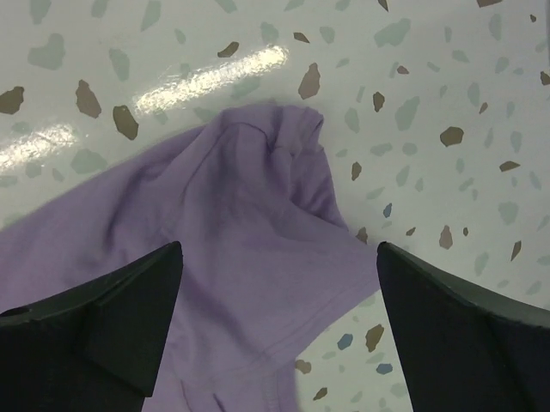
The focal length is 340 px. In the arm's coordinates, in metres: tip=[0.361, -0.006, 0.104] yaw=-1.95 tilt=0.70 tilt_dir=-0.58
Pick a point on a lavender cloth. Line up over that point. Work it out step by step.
Lavender cloth: at (237, 188)
Where the gripper would land: (259, 213)
Gap right in the image ≈ -0.015 m
Gap up in the image ≈ 0.019 m
Image right, in the arm's axes = (cos(yaw), sin(yaw)) = (cos(-1.95), sin(-1.95)) = (-0.370, -0.929)
Image up, in the arm's axes = (-sin(yaw), cos(yaw)) = (0.929, -0.370)
Move = gap right * image right + gap up * image up = -0.015 * (-0.370, -0.929) + 0.019 * (0.929, -0.370) = (0.023, 0.007) m
Target = tip + move = (0.361, -0.006) + (0.023, 0.007) = (0.384, 0.001) m
Distance to move = sqrt(0.023^2 + 0.007^2) = 0.024 m
Already lined up (within 0.02 m)? 0.024 >= 0.02, so no
